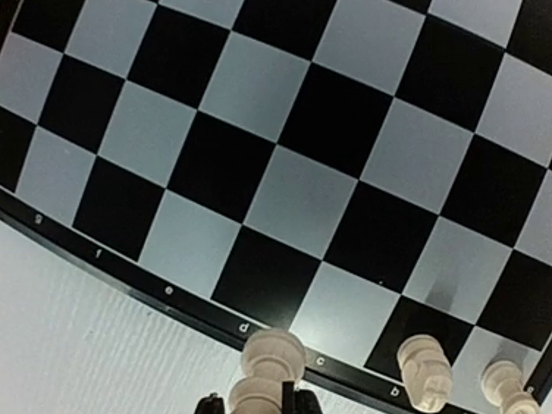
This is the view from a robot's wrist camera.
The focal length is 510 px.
[request] Now determine: the spot at (9, 295) or the board at pixel (282, 87), which is farther from the camera?
[reply] The spot at (9, 295)
[request] What's the z-distance of the spot at (104, 311) from the camera, in m?
[reply] 0.212 meters
[request] Estimate the distance from the camera to the spot at (237, 297). (Unit: m)
[reply] 0.186 meters
[request] Please tell me the depth of the spot at (175, 322) as seen from the camera. (Unit: m)
[reply] 0.208 meters
[request] Quick one: depth of the spot at (480, 57), in m?
[reply] 0.164 meters
